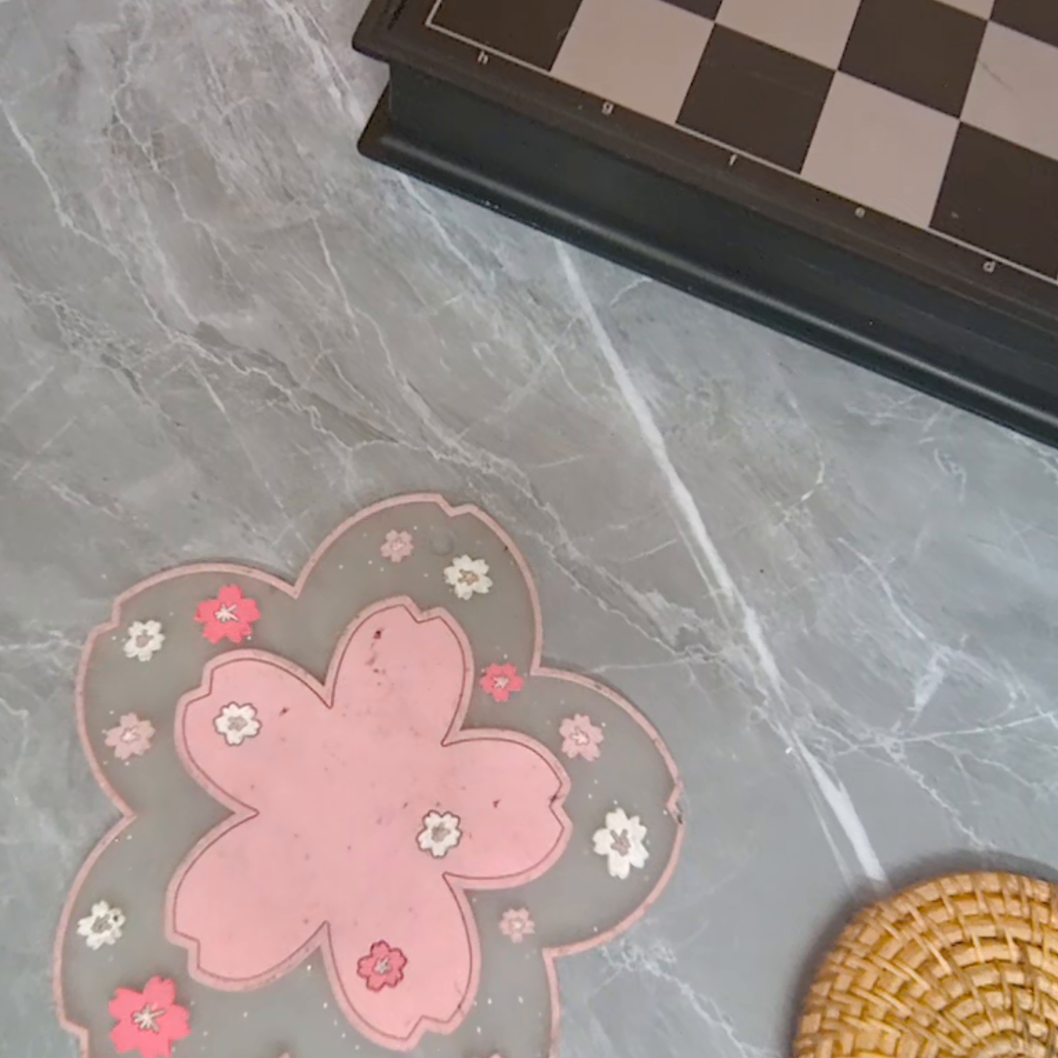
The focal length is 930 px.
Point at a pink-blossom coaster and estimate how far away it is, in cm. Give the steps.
Position in the image: (395, 803)
Opposite edges: (80, 725), (638, 914)
Size in the image = √((638 - 80)² + (914 - 725)²) = 589 px
True size ≈ 14.5 cm
Distance from the camera = focal length × true size / size in the image = 930 × 14.5 / 589 = 22.9 cm
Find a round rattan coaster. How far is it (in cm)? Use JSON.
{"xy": [984, 981], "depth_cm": 22.5}
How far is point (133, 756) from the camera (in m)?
0.23
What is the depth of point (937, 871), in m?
0.24
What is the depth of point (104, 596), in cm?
24.2
